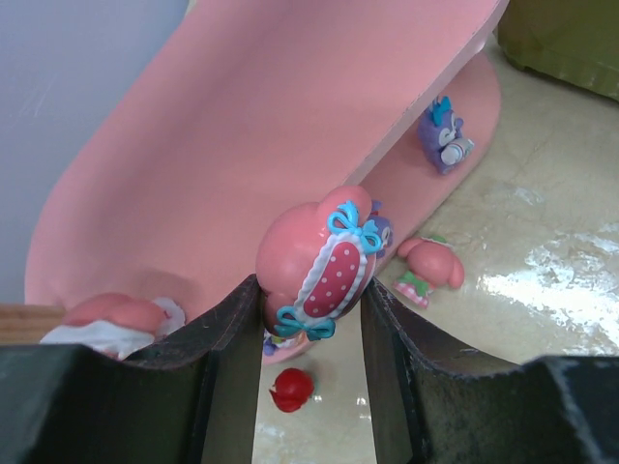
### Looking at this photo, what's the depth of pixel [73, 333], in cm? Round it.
15 cm

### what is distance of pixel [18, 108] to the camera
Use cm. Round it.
43 cm

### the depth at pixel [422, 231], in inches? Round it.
14 in

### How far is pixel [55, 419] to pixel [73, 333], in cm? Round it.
15 cm

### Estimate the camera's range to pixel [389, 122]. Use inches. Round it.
7 in

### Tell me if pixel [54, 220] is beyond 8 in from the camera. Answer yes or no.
Yes

